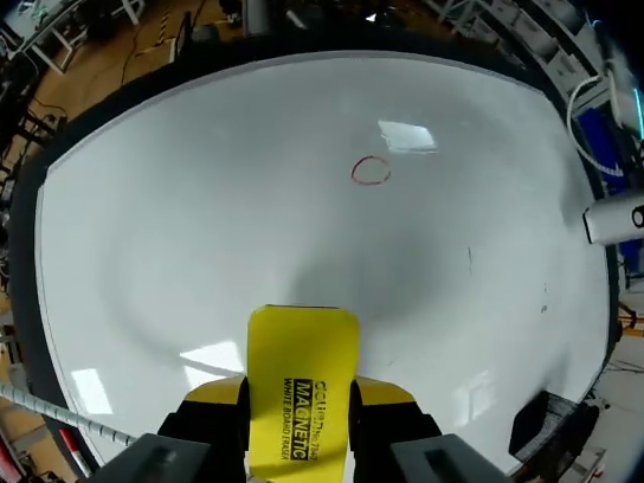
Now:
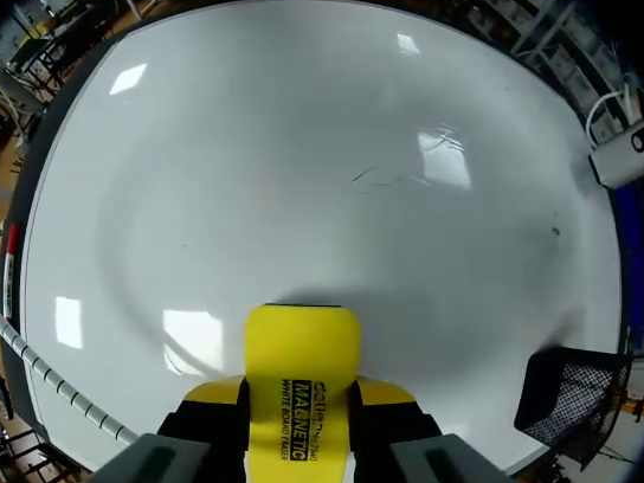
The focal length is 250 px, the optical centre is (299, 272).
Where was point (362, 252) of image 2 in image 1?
hidden
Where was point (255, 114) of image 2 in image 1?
hidden
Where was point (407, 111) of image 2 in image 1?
[418, 282]
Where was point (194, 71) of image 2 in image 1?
[167, 276]
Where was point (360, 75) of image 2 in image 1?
[363, 243]
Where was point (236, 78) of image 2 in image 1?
[227, 291]
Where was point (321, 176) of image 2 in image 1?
hidden
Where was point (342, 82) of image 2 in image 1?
[347, 267]
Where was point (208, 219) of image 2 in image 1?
hidden
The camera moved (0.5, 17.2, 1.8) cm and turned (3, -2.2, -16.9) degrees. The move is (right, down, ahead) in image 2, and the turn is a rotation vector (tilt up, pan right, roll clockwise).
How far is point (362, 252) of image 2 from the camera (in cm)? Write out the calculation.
Match in image 1: hidden, so can't triangulate
Depth by eye ~ 14.3 cm
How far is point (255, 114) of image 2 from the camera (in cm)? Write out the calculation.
Match in image 1: hidden, so can't triangulate
Depth by eye ~ 15.4 cm
